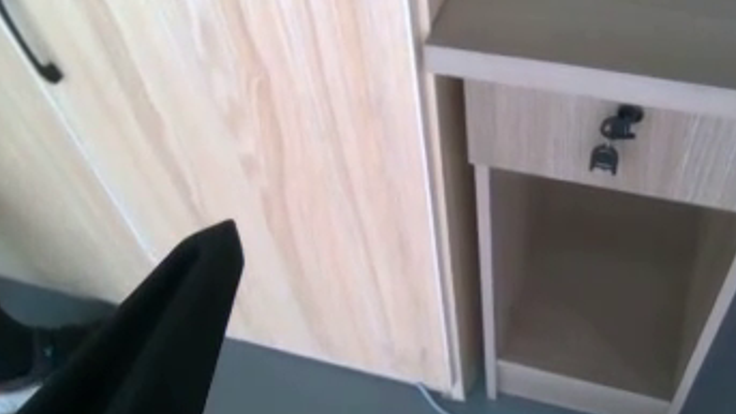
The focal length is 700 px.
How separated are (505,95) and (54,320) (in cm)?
106.2

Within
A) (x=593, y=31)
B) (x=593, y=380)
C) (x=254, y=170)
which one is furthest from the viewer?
(x=593, y=380)

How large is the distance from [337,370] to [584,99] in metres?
0.757

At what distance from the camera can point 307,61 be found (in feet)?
2.064

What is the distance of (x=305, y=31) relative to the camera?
606 millimetres

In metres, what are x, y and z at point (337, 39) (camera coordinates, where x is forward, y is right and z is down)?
(0.600, -0.023, -0.137)

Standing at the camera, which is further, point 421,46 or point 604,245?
point 604,245

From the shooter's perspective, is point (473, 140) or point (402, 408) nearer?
point (473, 140)

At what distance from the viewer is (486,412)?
42.95 inches

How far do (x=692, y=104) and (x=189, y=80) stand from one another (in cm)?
45.2

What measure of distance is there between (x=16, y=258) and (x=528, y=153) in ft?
2.973

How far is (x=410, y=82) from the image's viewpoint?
1.995 feet

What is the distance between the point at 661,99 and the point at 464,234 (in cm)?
32.7

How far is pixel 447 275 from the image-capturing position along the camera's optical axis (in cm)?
81.3

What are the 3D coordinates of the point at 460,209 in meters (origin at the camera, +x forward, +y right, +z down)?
(0.770, 0.103, 0.003)

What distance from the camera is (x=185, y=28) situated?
0.651 metres

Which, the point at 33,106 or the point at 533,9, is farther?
the point at 33,106

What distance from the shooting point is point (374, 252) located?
31.95 inches

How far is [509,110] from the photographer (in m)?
0.605

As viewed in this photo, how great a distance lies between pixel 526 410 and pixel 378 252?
45.4 centimetres

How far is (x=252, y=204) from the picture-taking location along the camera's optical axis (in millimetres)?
817

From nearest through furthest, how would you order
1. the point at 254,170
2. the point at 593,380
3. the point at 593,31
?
the point at 593,31 < the point at 254,170 < the point at 593,380

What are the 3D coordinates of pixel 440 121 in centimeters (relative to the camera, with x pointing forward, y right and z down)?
(65.0, 6.8, -7.8)
